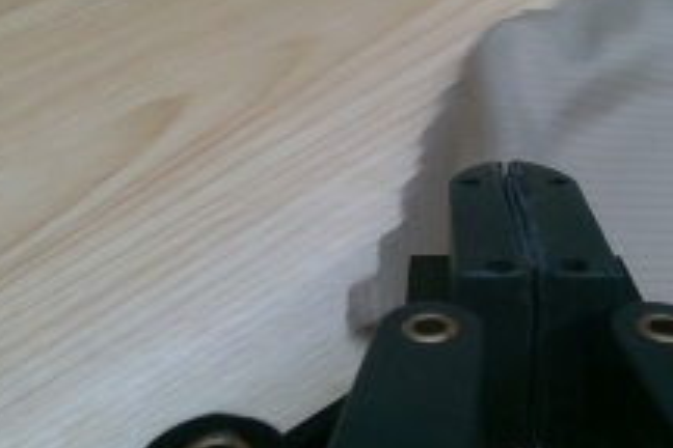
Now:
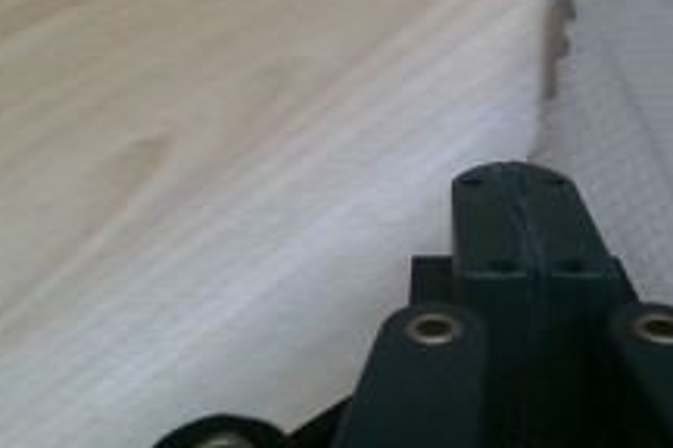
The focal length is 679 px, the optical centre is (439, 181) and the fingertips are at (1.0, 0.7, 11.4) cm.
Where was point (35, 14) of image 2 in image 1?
out of view
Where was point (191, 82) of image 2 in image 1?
[213, 49]
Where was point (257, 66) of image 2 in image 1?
[277, 39]
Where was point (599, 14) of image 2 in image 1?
[605, 17]
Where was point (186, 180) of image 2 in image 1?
[201, 137]
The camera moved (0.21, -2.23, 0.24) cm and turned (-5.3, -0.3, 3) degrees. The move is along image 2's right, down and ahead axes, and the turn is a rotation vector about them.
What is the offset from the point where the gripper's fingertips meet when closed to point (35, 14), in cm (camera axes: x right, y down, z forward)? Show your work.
Match in image 1: out of view, so can't triangulate
Depth ≈ 17.7 cm
Right of the camera = (x − centre x) × depth / focal length = (35 − 439) × 17.7 / 679 = -10.5 cm
Down from the camera = (y − centre y) × depth / focal length = (14 − 181) × 17.7 / 679 = -4.4 cm
From the fingertips = (right, down, depth) − fingertips = (-10.5, -4.4, 17.7) − (1.0, 0.7, 11.4) = (-11.5, -5.1, 6.3) cm
Would closing now pinch that exact spot? no
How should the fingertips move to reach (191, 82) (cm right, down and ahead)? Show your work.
Match in image 1: (213, 49)
Lens distortion: small
Without the rotation = (213, 49) rotated by (5.3, 0.3, -3) degrees = (204, -5)
Shift in y = -5 − 82 = -87 px
Pixels from centre = -5 − 181 = -186 px
Depth = (focal length × move down − pixels from centre × move ahead) / shift = (679 × (-2.23) − (-186) × 0.24) / (-87) = (-1514.17 − (-44.64)) / (-87) = -1469.53 / (-87) = 16.9 cm
Right of the camera = (x − centre x) × depth / focal length = (191 − 439) × 16.9 / 679 = -6.2 cm
Down from the camera = (y − centre y) × depth / focal length = (82 − 181) × 16.9 / 679 = -2.5 cm
From the fingertips = (right, down, depth) − fingertips = (-6.2, -2.5, 16.9) − (1.0, 0.7, 11.4) = (-7.2, -3.2, 5.5) cm
Would closing now pinch that exact spot? no
